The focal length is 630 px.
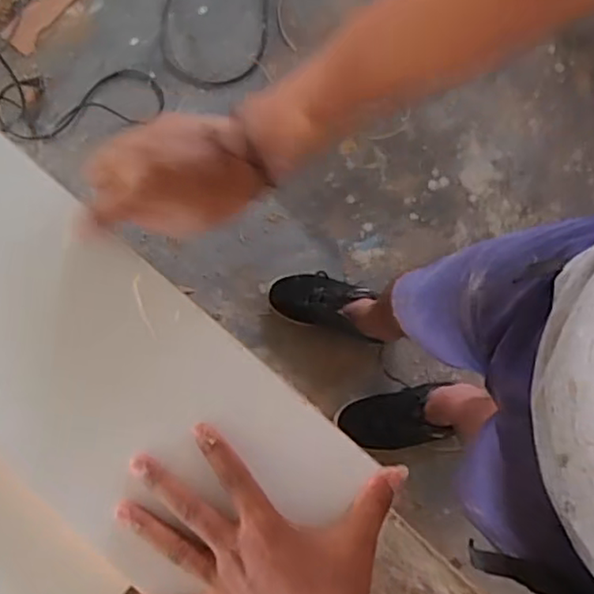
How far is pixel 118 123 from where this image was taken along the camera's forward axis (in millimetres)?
1300

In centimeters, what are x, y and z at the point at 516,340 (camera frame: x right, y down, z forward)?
(18.9, 3.7, 56.0)

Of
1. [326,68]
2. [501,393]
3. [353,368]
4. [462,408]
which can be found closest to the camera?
[326,68]

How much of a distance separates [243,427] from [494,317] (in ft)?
0.912

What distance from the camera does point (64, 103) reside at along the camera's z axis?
134.7cm

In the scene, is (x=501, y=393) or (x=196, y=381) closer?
(x=196, y=381)

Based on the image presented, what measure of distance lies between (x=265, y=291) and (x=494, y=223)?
490mm

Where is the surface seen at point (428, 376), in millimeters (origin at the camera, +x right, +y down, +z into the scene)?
(250, 151, 1229)

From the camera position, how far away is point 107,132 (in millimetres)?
1293

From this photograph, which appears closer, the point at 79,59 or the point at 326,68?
the point at 326,68

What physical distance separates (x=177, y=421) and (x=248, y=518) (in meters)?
0.092

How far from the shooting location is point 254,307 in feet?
4.186

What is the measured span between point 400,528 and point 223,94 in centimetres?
109.2

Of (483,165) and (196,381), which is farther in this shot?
(483,165)

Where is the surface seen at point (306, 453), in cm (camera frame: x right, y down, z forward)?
(0.6, 10.5, 43.2)

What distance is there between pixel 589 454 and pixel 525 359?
0.179 meters

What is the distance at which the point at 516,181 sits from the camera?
135.0 centimetres

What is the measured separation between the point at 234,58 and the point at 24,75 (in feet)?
1.550

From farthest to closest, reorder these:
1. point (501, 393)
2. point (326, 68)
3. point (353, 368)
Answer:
point (353, 368) → point (501, 393) → point (326, 68)

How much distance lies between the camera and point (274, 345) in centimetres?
126.3

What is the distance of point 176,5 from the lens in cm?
138.0

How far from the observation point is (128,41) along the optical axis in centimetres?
137.9

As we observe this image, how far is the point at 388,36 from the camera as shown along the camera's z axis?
345 mm
